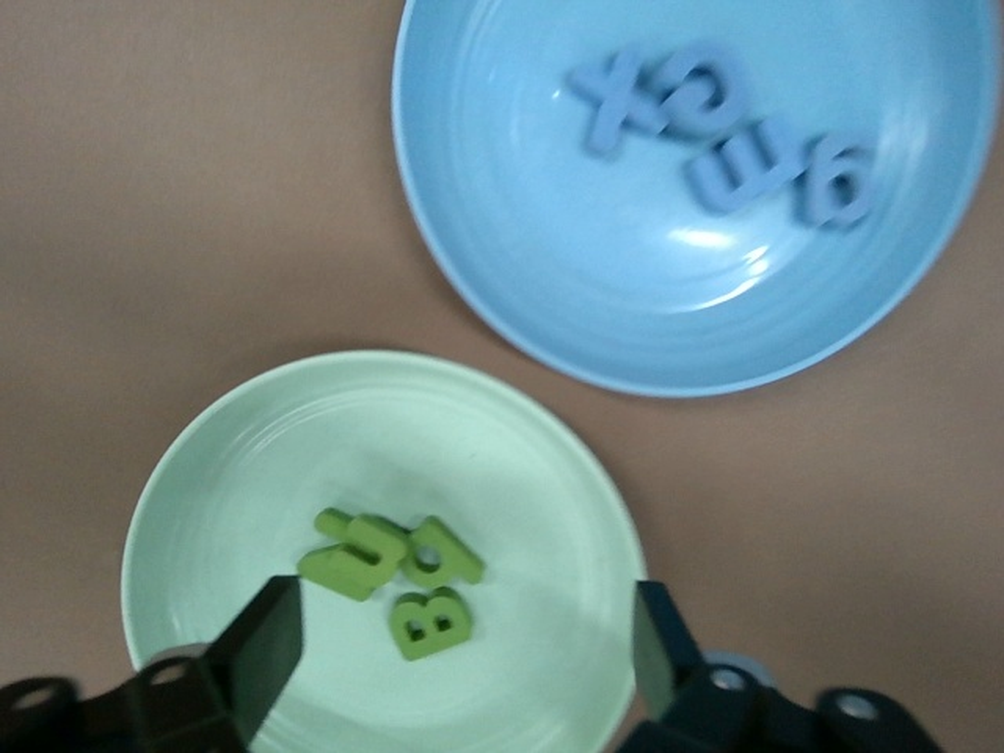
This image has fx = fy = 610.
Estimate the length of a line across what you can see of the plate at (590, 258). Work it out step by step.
Actual size ≈ 18.6 cm
Edge pixels: (408, 198), (970, 198)
Size in pixels = 970 - 408 = 562 px
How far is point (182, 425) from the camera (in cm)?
24.4
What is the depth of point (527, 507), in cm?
23.8
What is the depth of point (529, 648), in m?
0.25
